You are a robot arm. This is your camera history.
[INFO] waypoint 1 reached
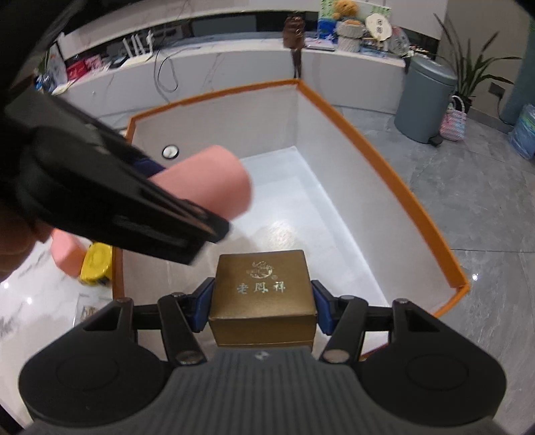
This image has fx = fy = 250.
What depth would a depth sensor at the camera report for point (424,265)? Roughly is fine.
Approximately 157 millimeters
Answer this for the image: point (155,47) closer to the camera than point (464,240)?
Nope
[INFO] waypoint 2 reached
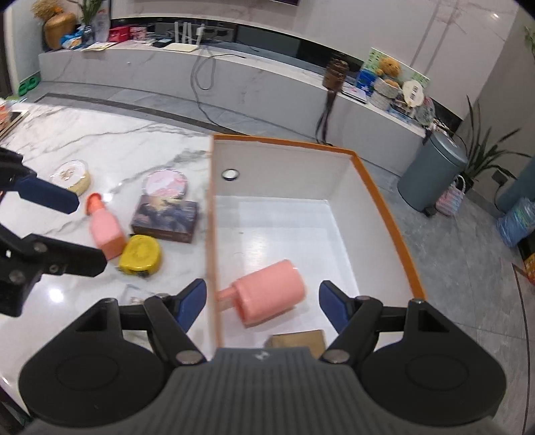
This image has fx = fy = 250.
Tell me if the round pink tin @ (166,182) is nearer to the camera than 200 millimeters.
Nope
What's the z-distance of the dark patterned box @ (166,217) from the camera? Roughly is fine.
Approximately 325 millimeters
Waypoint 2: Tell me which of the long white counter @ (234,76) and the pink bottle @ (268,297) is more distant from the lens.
The long white counter
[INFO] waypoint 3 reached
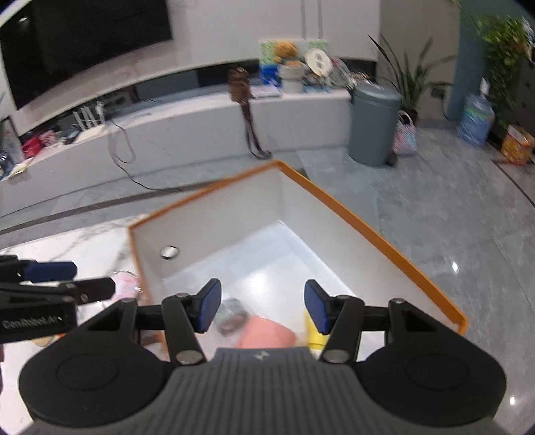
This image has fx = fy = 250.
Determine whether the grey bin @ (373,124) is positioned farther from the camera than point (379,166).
Nope
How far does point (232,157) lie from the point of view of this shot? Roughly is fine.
Approximately 1334 millimeters
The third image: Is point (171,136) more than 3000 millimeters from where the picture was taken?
Nope
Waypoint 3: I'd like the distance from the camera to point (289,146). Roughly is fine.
Approximately 1337 millimeters
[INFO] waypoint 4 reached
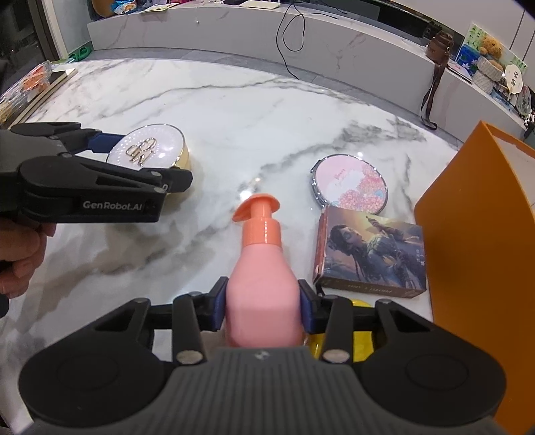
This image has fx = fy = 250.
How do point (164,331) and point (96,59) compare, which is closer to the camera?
Point (164,331)
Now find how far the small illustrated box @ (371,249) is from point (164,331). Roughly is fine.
Approximately 159 millimeters
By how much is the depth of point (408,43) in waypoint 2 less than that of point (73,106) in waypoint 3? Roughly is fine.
192 millimeters
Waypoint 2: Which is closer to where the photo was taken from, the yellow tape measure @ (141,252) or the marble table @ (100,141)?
The yellow tape measure
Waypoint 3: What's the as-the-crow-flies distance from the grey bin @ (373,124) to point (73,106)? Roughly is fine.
Approximately 1777 millimeters
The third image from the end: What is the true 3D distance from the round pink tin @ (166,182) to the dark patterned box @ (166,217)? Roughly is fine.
Approximately 78 millimeters
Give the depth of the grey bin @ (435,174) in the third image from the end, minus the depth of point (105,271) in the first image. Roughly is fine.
774 millimeters
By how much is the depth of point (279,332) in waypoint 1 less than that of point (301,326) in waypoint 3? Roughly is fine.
172 millimeters
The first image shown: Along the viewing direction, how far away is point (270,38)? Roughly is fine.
Approximately 1137 millimeters
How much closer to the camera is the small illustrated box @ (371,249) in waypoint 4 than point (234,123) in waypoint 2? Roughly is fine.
1112 millimeters
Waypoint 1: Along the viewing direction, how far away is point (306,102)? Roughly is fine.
Approximately 276 millimeters
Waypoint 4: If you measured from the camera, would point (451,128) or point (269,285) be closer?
Point (269,285)
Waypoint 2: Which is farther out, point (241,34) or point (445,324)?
Point (241,34)
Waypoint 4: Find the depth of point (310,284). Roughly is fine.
Approximately 177 millimeters
